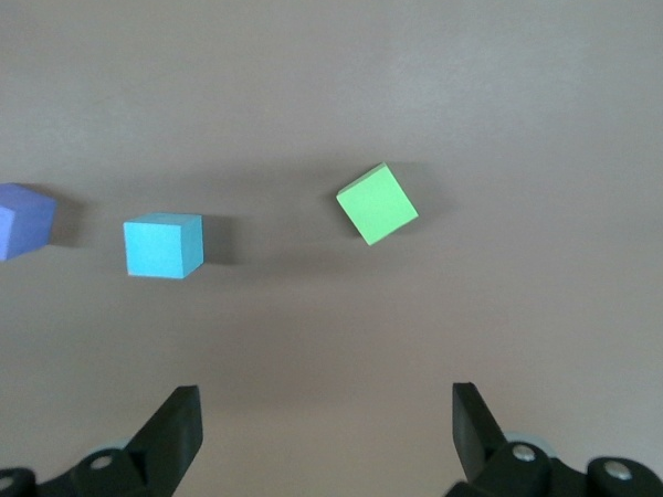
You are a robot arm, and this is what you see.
required lateral move for the green cube at (376, 203) = right
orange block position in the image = not in the image
